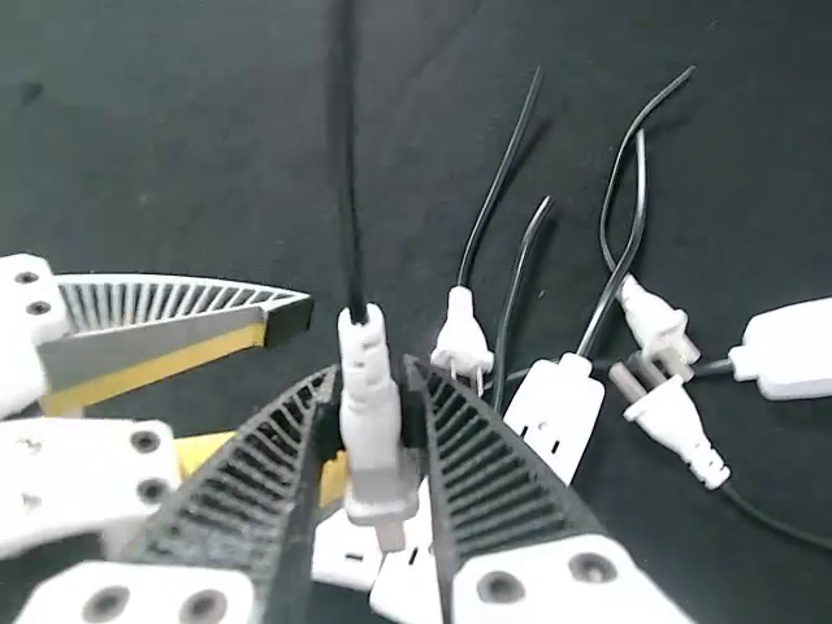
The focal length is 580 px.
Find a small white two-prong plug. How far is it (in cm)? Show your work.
Position in the image: (666, 412)
Edges: (655, 439), (690, 398)
Apparent span = sqrt((690 - 655)**2 + (439 - 398)**2) = 54 px
Real span ~ 2.1 cm
Distance from the camera = focal length * real span / apparent span = 580 * 2.1 / 54 = 22.6 cm
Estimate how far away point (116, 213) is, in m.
0.340
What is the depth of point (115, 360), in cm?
14.3
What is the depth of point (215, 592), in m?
0.073
